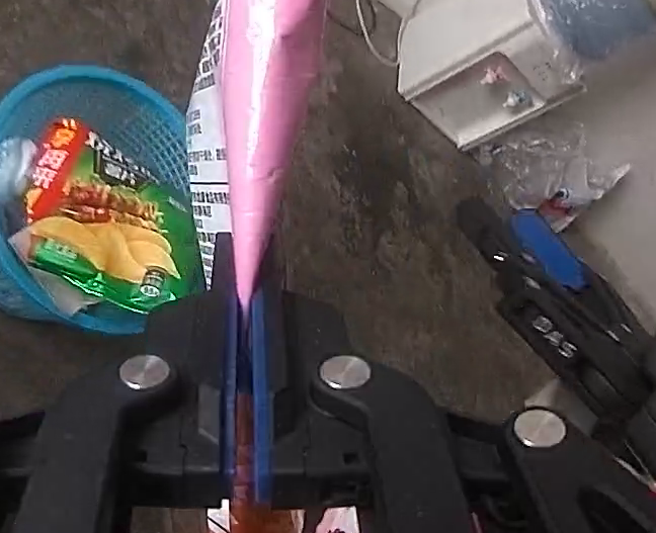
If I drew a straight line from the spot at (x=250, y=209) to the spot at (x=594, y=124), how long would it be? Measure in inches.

I get 67.7 inches.

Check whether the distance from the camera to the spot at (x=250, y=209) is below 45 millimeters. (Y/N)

N

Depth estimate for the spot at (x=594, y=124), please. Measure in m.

It's 1.602 meters away.

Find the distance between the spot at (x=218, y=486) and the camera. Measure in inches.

That's 3.1 inches.

